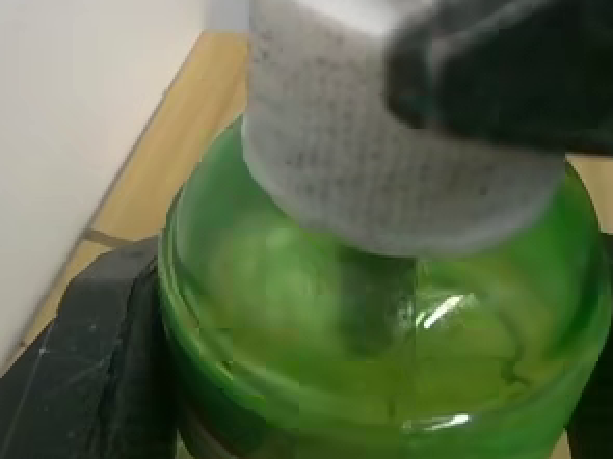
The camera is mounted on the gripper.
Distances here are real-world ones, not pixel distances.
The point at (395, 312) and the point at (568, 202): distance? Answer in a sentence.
My estimate is 1.9 centimetres.

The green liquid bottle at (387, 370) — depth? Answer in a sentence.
The camera is 6.3 centimetres from the green liquid bottle at (387, 370).

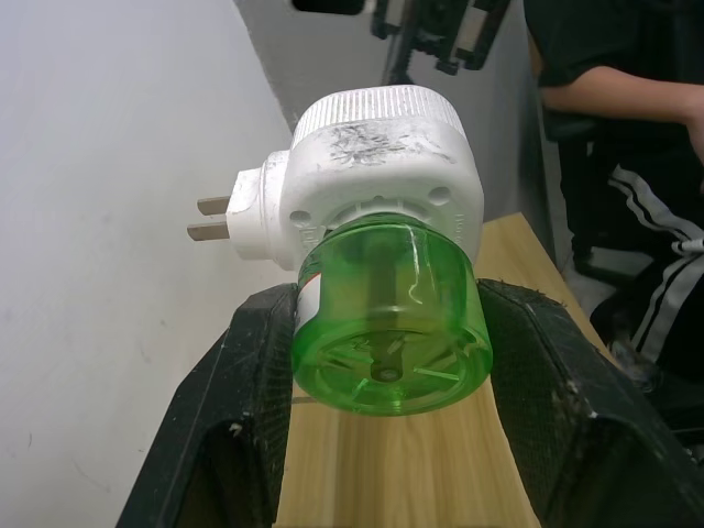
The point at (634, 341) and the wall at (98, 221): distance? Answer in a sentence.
My estimate is 94.6 centimetres.

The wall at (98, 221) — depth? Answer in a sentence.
The camera is 29.3 centimetres from the wall at (98, 221).

